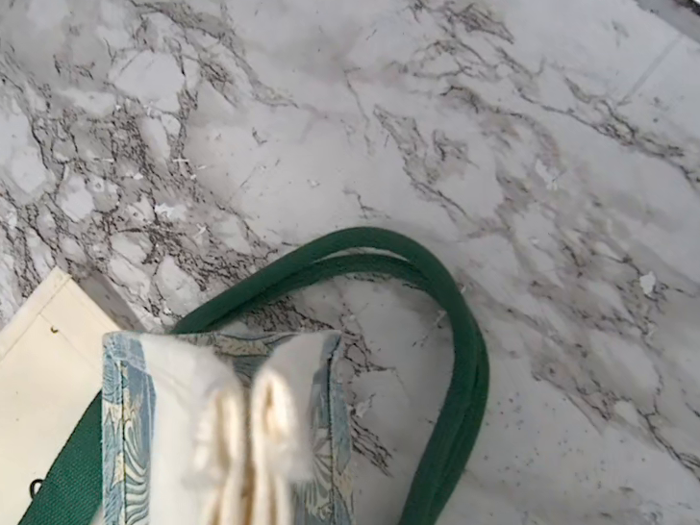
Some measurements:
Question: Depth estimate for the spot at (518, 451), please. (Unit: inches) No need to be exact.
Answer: approx. 15 in

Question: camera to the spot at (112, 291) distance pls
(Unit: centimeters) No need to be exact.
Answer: approx. 39 cm

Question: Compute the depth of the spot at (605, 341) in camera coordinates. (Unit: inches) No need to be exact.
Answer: approx. 16 in

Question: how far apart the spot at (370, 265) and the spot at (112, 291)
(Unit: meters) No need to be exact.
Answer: approx. 0.16 m

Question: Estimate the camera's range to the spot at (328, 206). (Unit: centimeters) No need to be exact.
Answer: approx. 42 cm

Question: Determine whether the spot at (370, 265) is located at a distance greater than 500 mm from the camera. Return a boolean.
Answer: false

